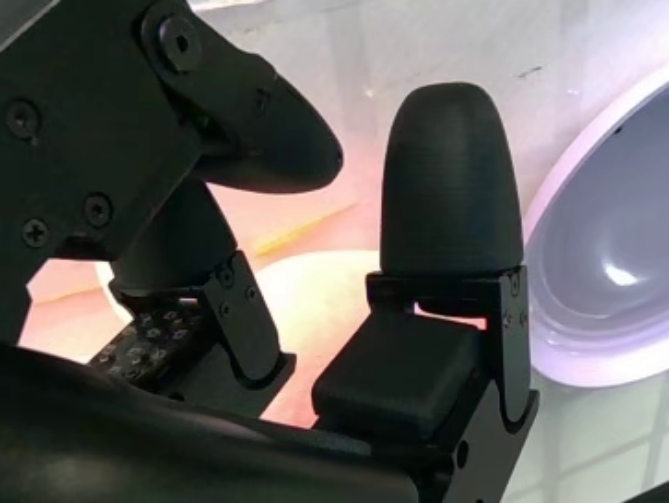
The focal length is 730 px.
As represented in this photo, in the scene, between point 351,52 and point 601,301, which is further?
point 601,301

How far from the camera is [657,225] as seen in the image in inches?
14.29

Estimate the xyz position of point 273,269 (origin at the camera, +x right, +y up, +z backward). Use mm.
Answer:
(-24, -8, -299)

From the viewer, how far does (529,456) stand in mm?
466

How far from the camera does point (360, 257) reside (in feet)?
1.016

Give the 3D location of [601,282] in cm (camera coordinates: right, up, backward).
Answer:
(14.2, -1.6, -37.4)

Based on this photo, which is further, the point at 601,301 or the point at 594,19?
the point at 601,301

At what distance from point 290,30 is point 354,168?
0.198ft

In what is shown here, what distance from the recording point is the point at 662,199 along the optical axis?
0.353m

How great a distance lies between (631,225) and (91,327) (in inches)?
10.03

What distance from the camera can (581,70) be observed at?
292mm

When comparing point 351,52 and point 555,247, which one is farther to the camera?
point 555,247

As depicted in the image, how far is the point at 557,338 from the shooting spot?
1.204 feet

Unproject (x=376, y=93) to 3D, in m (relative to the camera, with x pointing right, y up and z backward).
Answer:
(0.016, 0.057, -0.269)

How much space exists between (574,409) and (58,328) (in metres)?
0.312

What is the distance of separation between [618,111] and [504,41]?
6.6cm

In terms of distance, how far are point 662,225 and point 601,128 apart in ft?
0.308

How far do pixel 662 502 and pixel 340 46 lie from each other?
84.0cm

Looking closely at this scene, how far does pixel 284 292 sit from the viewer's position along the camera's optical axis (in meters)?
0.298

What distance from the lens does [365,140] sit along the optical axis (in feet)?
0.918

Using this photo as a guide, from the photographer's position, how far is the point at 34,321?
280mm
